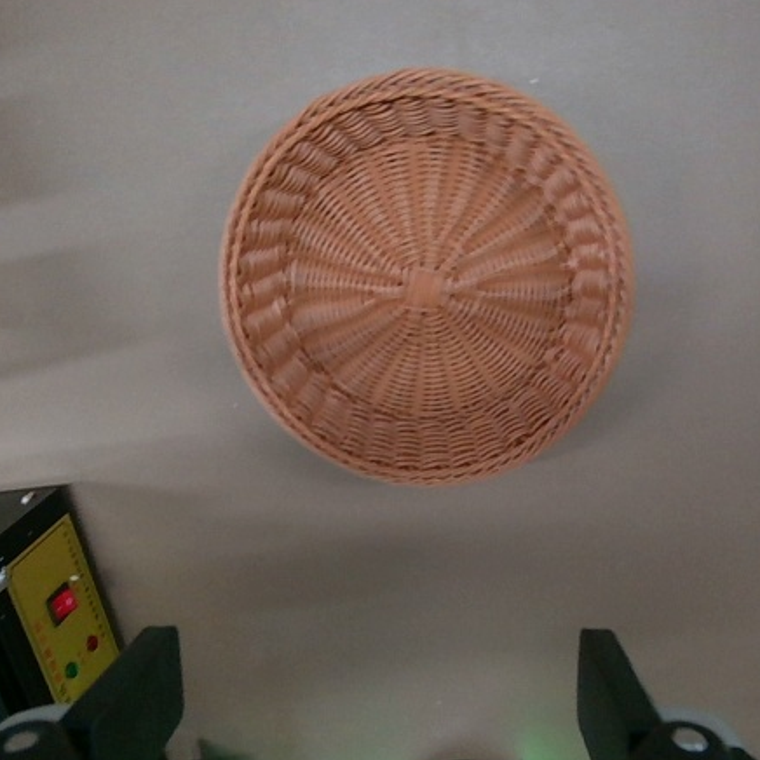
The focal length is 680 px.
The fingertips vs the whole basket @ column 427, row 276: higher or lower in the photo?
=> Lower
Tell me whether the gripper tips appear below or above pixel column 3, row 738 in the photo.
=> Above
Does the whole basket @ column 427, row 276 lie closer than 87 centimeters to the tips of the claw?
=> Yes
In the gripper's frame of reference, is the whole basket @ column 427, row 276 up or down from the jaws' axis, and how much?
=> Up by 10.3 centimeters
